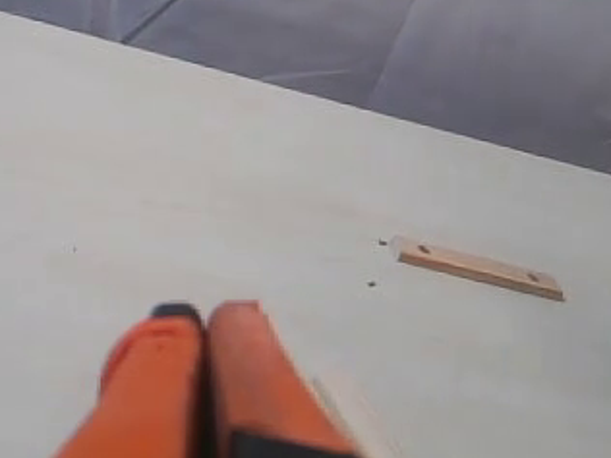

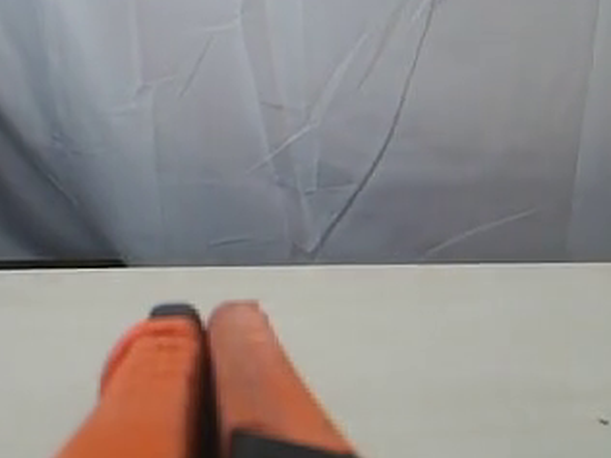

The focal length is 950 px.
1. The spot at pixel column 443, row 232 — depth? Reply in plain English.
96.9 centimetres from the camera.
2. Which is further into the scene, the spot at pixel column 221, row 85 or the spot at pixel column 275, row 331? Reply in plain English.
The spot at pixel column 221, row 85 lies farther out.
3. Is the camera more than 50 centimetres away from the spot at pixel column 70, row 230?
Yes.
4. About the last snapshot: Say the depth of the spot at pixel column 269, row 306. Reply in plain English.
Approximately 75.5 centimetres.
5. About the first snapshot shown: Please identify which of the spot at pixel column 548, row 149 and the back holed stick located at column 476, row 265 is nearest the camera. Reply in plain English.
The back holed stick located at column 476, row 265 is closer.
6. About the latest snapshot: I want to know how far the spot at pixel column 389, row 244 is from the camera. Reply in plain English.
About 97.5 centimetres.
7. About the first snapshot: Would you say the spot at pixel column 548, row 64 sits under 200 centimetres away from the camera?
Yes.
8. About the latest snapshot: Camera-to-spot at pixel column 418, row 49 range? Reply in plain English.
I'd say 86.3 centimetres.
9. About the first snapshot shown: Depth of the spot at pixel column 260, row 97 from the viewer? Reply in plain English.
Around 70.6 centimetres.
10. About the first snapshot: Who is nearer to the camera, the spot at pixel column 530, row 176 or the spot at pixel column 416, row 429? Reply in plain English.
The spot at pixel column 416, row 429 is closest.
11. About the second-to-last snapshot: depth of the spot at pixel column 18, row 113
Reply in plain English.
Estimated at 54.9 centimetres.
